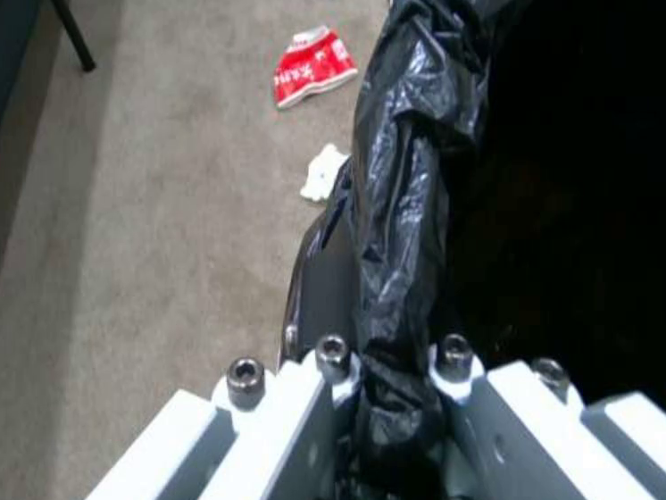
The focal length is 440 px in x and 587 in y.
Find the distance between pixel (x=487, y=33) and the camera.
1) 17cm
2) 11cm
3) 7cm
2) 11cm
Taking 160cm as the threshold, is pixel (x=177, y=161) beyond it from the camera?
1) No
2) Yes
1) No
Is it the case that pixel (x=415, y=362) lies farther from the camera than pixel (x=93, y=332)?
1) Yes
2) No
2) No
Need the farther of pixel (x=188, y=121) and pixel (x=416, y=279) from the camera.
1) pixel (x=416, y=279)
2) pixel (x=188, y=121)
2) pixel (x=188, y=121)
